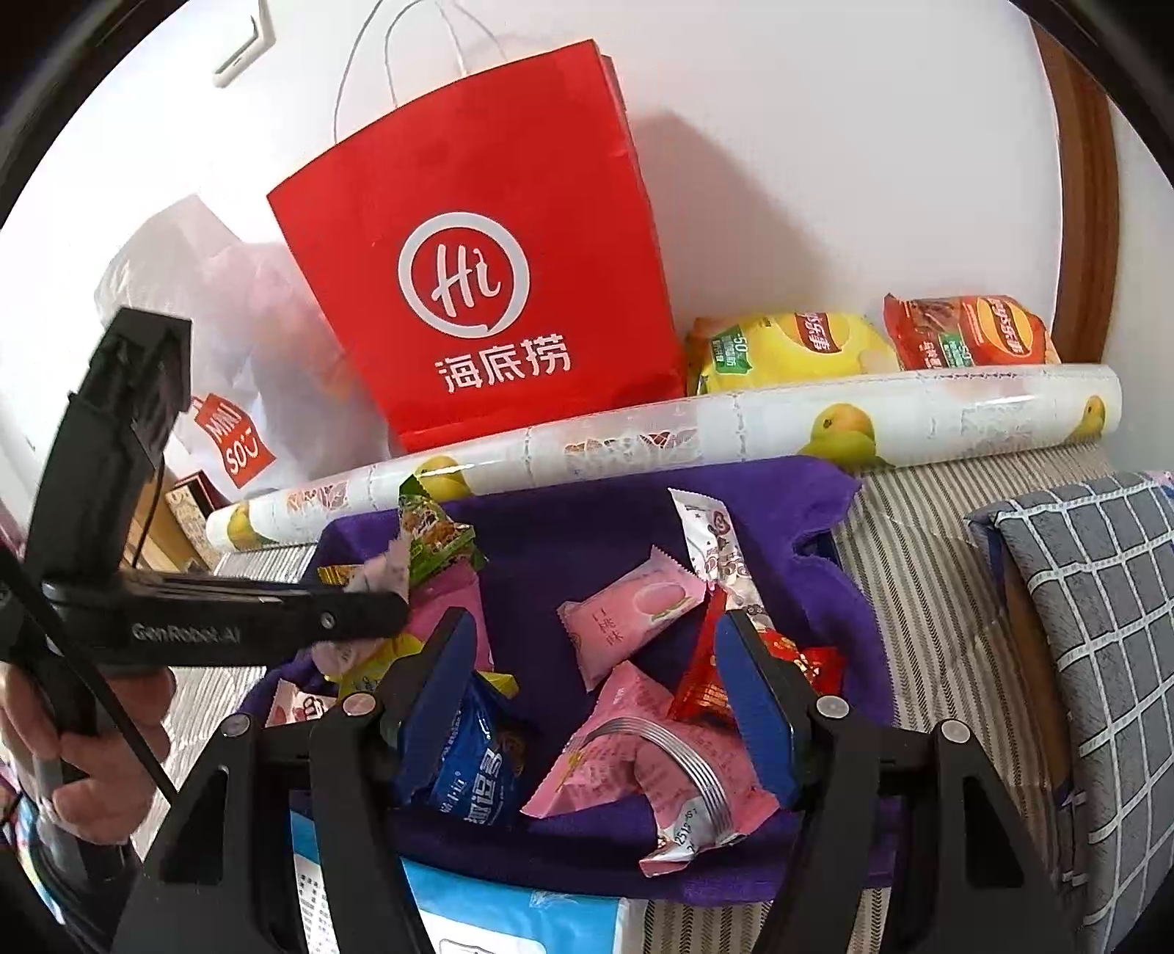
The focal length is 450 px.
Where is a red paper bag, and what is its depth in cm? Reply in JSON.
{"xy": [475, 243], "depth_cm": 22.2}
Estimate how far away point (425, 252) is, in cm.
22.6
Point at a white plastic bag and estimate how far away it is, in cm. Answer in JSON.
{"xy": [283, 412], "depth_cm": 29.3}
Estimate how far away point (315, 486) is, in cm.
31.1
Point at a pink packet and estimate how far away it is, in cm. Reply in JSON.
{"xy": [605, 627], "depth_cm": 20.5}
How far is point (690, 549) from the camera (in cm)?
21.7
